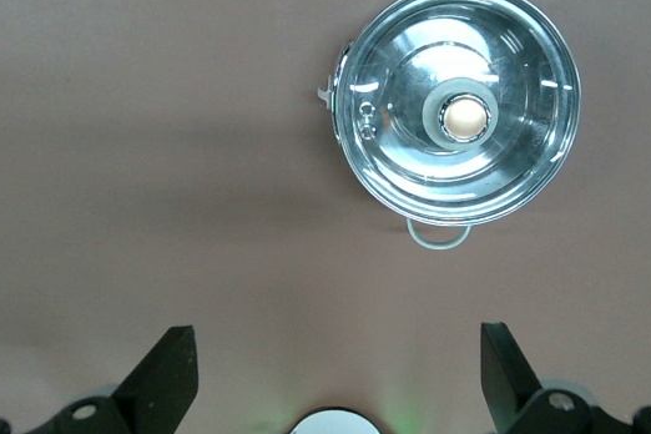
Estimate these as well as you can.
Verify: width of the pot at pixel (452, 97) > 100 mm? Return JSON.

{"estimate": true}

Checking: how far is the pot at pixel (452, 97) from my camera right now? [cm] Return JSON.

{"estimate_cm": 42.7}

